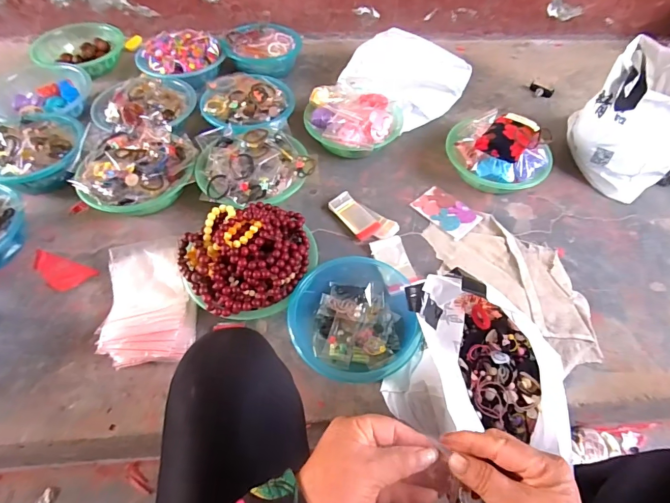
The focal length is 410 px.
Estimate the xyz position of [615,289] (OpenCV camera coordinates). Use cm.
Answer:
(57.6, 7.9, 80.8)

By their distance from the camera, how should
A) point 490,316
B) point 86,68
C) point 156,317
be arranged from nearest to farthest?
point 490,316 < point 156,317 < point 86,68

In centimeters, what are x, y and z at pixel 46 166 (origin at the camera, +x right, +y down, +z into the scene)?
(-61.0, -18.0, 89.1)

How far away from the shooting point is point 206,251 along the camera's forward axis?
2.339ft

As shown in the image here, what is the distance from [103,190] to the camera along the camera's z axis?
82.7 centimetres

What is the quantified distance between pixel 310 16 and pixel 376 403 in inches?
46.08

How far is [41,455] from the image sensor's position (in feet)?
2.23

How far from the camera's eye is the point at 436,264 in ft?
2.74

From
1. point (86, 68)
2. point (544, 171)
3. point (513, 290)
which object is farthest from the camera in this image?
point (86, 68)

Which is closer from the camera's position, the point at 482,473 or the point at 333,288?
the point at 482,473

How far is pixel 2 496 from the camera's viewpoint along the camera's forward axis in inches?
30.57

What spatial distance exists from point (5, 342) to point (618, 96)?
4.376 feet

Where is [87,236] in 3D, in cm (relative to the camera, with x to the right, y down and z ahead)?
(-51.0, -3.1, 86.4)

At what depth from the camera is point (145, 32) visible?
1334 millimetres

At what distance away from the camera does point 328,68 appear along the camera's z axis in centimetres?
125.8

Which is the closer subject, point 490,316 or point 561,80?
point 490,316

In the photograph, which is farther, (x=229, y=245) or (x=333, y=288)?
(x=333, y=288)

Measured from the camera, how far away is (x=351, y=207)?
2.949ft

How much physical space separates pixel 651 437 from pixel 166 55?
1456mm

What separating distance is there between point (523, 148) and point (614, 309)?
14.74 inches

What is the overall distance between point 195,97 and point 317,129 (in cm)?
33.9

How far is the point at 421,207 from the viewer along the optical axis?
3.022 ft

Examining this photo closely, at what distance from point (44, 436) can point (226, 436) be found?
41.7 cm
